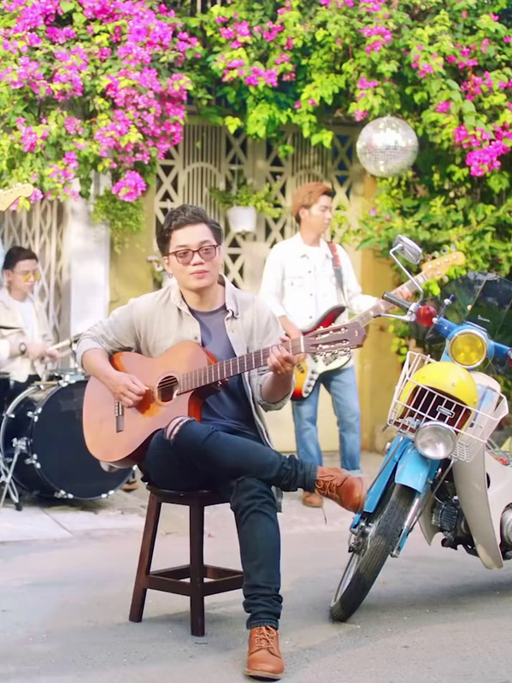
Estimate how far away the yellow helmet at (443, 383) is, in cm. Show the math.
Edges: (409, 379), (477, 402)
True size ~ 28.7 cm
Size in pixels = sqrt((477 - 409)**2 + (402 - 379)**2) = 72 px
Focal length ~ 1180 px
Distance = focal length * true size / size in pixels = 1180 * 28.7 / 72 = 470.4 cm
